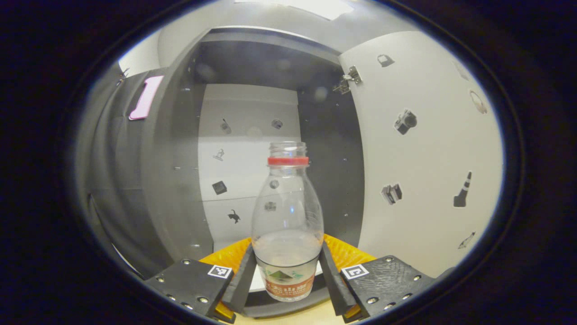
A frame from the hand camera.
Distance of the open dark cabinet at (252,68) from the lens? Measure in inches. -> The depth is 12.2 in.
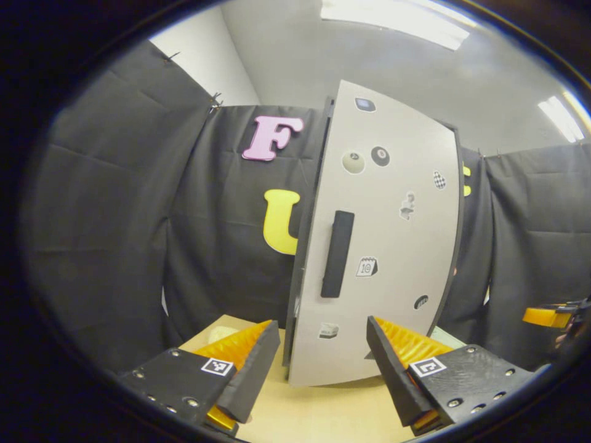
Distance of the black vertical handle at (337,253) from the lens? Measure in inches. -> The depth is 15.2 in.
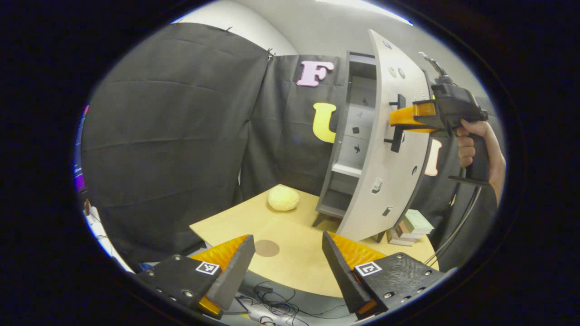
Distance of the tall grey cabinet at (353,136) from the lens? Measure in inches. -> The depth is 29.8 in.
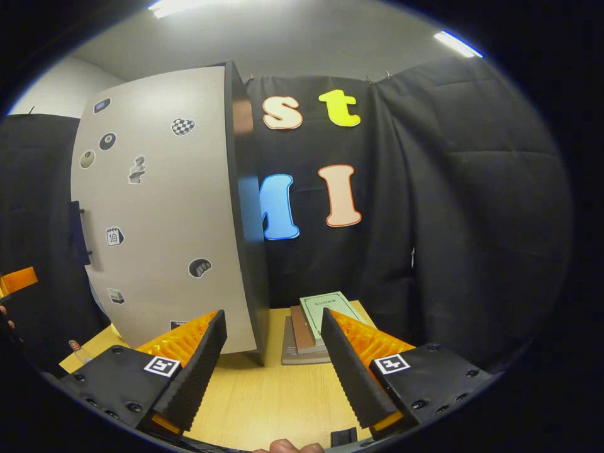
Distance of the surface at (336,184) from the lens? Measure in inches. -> The depth is 33.9 in.
